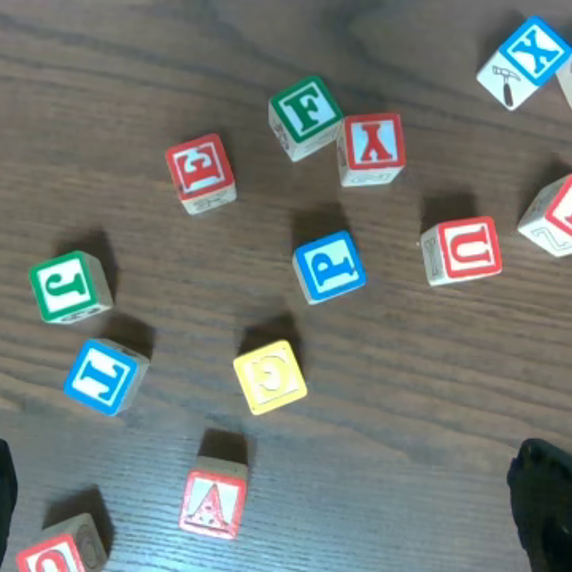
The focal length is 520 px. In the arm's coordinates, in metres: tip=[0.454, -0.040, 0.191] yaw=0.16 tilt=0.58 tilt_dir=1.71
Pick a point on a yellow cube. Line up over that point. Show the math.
Yellow cube: at (274, 386)
Going straight down, the gripper lands at: (250, 393)
Gap right in the picture ≈ 0.012 m
Gap up in the picture ≈ 0.003 m
Picture right, in the arm's axes = (cos(yaw), sin(yaw)) = (cos(0.16), sin(0.16)) = (0.987, 0.159)
Picture up, in the arm's axes = (-sin(yaw), cos(yaw)) = (-0.159, 0.987)
Move = gap right · picture right + gap up · picture up = 0.012 · (0.987, 0.159) + 0.003 · (-0.159, 0.987) = (0.011, 0.005) m
Goal = tip + move = (0.454, -0.040) + (0.011, 0.005) = (0.465, -0.035) m
Distance to move = √(0.011² + 0.005²) = 0.012 m
Already lined up (within 0.02 m)? 0.012 < 0.02, so yes
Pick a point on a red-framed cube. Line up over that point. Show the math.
Red-framed cube: at (196, 159)
Going straight down, the gripper lands at: (250, 393)
Gap right in the picture ≈ -0.030 m
Gap up in the picture ≈ 0.121 m
Picture right, in the arm's axes = (cos(yaw), sin(yaw)) = (cos(0.16), sin(0.16)) = (0.987, 0.159)
Picture up, in the arm's axes = (-sin(yaw), cos(yaw)) = (-0.159, 0.987)
Move = gap right · picture right + gap up · picture up = -0.030 · (0.987, 0.159) + 0.121 · (-0.159, 0.987) = (-0.049, 0.115) m
Goal = tip + move = (0.454, -0.040) + (-0.049, 0.115) = (0.405, 0.075) m
Distance to move = √((-0.049)² + 0.115²) = 0.125 m
Already lined up (within 0.02 m)? 0.125 ≥ 0.02, so no
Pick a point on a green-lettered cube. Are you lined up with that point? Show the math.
Green-lettered cube: at (69, 277)
Going straight down, the gripper lands at: (250, 393)
Gap right in the picture ≈ -0.094 m
Gap up in the picture ≈ 0.058 m
Picture right, in the arm's axes = (cos(yaw), sin(yaw)) = (cos(0.16), sin(0.16)) = (0.987, 0.159)
Picture up, in the arm's axes = (-sin(yaw), cos(yaw)) = (-0.159, 0.987)
Move = gap right · picture right + gap up · picture up = -0.094 · (0.987, 0.159) + 0.058 · (-0.159, 0.987) = (-0.102, 0.042) m
Goal = tip + move = (0.454, -0.040) + (-0.102, 0.042) = (0.352, 0.002) m
Distance to move = √((-0.102)² + 0.042²) = 0.110 m
Lined up (within 0.02 m)? 0.110 ≥ 0.02, so no
